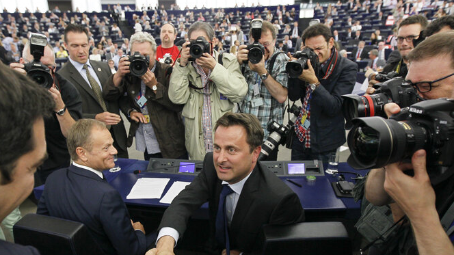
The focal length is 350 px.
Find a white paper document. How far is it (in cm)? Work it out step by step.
Location: (148, 188)
Edge pixels: (126, 197), (169, 180)
Size in pixels = sqrt((169 - 126)**2 + (197 - 180)**2) = 46 px
Physical size ~ 26.9 cm
Depth = focal length * physical size / size in pixels = 350 * 26.9 / 46 = 204.7 cm
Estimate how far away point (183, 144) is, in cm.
263.0
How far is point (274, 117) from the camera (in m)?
2.506
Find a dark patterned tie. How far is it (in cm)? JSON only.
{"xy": [223, 219], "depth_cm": 164.3}
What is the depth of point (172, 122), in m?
2.544
